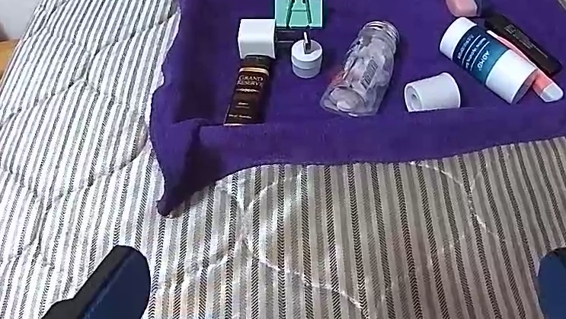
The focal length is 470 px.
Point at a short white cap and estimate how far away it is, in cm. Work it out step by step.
Location: (433, 92)
Endpoints: (403, 95), (459, 89)
Size in the image = √((459 − 403)² + (95 − 89)²) = 56 px
Actual size ≈ 4.0 cm
Distance = focal length × actual size ÷ size in the image = 470 × 4.0 ÷ 56 = 33.6 cm
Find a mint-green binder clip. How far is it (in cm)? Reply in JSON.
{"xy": [299, 9], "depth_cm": 39.4}
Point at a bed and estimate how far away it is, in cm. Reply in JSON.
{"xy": [351, 311], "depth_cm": 25.8}
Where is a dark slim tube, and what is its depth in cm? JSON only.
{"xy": [250, 90], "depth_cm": 34.0}
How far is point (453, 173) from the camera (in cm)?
32.1
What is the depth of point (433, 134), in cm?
30.9
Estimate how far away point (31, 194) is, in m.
0.29
